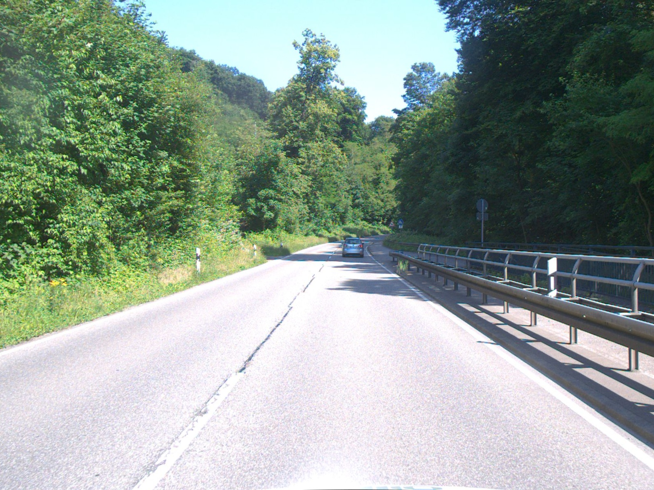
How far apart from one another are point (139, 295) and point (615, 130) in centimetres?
1499

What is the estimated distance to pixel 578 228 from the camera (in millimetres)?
31394

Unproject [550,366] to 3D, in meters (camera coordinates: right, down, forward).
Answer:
(2.64, 1.37, 7.70)

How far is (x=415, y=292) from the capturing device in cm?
1909

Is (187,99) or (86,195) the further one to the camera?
(187,99)

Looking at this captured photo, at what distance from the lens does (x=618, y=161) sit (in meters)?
24.3

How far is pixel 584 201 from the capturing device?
29.5 meters

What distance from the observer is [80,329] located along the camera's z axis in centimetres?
1151

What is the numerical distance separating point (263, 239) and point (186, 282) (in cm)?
3961

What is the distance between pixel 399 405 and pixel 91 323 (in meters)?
8.01

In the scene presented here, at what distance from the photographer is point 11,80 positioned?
1388cm

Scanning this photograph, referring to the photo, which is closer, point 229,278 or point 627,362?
point 627,362

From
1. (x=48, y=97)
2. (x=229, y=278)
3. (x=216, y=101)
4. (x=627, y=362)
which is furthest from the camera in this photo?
(x=229, y=278)

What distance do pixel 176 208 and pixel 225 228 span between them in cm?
2028

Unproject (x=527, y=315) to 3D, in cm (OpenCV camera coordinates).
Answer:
(386, 130, 1255)

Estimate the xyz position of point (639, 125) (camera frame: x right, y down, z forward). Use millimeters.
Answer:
(9997, -3656, 20667)

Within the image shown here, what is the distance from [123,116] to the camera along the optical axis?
64.7 ft

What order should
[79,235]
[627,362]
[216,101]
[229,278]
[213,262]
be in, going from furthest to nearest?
[213,262]
[229,278]
[216,101]
[79,235]
[627,362]

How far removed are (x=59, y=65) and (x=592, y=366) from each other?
1268 centimetres

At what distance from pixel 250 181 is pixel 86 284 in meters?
47.6

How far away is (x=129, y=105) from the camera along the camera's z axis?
65.1 ft

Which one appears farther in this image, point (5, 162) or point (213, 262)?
point (213, 262)

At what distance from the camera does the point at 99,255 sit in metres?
18.3
